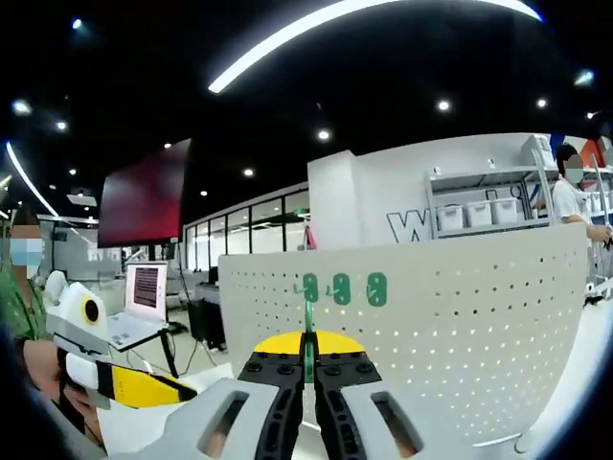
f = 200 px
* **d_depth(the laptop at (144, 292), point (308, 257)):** 296 millimetres
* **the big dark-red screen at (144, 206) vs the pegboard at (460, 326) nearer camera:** The pegboard
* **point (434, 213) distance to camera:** 1684 millimetres
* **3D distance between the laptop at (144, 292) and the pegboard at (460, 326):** 965 millimetres
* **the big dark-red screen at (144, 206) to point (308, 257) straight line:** 640 millimetres
